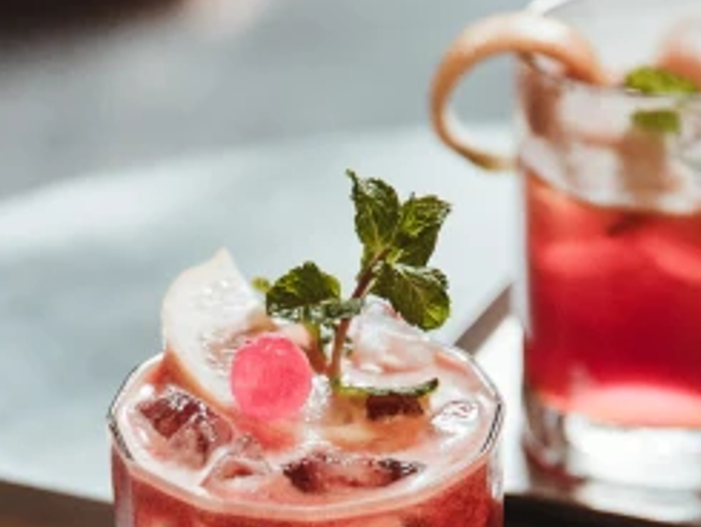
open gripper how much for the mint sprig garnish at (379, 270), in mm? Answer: About 37 millimeters
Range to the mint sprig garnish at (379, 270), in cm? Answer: About 75.8 centimeters
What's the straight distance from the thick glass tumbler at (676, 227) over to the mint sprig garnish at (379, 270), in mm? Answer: About 125 millimeters
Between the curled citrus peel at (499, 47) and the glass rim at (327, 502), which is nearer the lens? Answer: The glass rim
